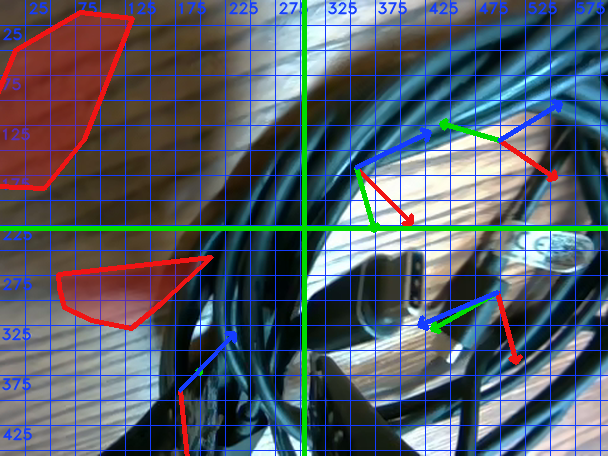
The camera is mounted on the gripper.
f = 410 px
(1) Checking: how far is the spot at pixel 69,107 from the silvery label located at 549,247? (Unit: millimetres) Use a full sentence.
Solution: Going straight from the spot at pixel 69,107 to the silvery label located at 549,247 covers 115 mm.
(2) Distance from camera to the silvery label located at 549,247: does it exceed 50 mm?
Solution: yes
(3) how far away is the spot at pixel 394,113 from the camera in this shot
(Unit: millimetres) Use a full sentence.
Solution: The z-distance from the camera to the spot at pixel 394,113 is 79 mm.
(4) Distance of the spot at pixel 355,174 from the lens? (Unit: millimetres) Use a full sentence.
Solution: The distance between the lens and the spot at pixel 355,174 is 82 mm.
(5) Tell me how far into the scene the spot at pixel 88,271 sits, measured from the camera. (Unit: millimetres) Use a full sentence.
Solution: In camera coordinates, the spot at pixel 88,271 has a depth of 88 mm.
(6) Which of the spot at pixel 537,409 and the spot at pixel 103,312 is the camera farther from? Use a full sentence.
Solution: Between the spot at pixel 537,409 and the spot at pixel 103,312, the object deeper in the scene is the spot at pixel 537,409.
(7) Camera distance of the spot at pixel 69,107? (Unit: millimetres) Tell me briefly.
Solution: The depth of the spot at pixel 69,107 is 72 mm.
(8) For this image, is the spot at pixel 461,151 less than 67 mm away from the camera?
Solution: no
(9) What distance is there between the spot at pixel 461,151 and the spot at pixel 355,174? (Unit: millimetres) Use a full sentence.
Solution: The spot at pixel 461,151 and the spot at pixel 355,174 are 37 mm apart.
